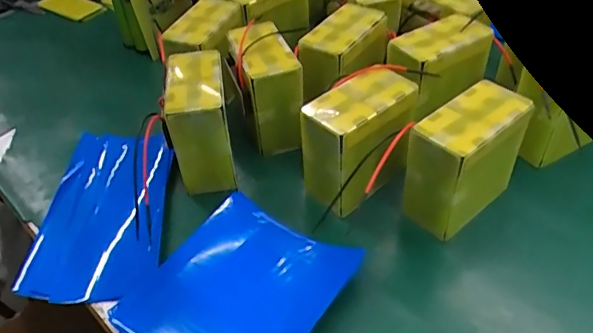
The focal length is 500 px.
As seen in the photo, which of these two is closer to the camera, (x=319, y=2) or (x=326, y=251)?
(x=326, y=251)

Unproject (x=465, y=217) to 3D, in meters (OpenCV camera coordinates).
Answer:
(0.214, 0.065, 0.636)

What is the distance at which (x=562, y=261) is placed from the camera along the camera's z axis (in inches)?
25.55

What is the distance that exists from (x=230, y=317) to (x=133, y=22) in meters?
0.72

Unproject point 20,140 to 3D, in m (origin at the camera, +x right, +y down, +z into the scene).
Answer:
(-0.442, -0.042, 0.802)

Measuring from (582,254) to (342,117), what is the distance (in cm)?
37.1

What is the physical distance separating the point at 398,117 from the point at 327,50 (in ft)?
0.52

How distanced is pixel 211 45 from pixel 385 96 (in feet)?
1.00

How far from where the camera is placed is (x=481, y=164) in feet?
1.88

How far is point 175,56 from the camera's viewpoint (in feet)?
2.27

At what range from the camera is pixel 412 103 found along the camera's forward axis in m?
0.63

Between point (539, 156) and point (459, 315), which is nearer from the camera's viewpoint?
point (459, 315)

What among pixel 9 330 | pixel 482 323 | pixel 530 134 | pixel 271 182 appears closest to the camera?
pixel 482 323

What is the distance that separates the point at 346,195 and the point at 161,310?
25.4 cm

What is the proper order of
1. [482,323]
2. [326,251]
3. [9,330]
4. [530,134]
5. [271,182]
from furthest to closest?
1. [9,330]
2. [271,182]
3. [530,134]
4. [326,251]
5. [482,323]

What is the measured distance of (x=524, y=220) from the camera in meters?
0.67

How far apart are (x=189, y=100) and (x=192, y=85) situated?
0.084ft

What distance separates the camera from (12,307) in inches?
38.88

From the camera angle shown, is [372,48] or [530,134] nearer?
[530,134]

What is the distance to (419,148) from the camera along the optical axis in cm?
56.9

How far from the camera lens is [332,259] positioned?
592 millimetres

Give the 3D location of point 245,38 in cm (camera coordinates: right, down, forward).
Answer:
(-7.4, -18.4, 72.0)

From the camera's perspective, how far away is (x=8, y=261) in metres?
0.92
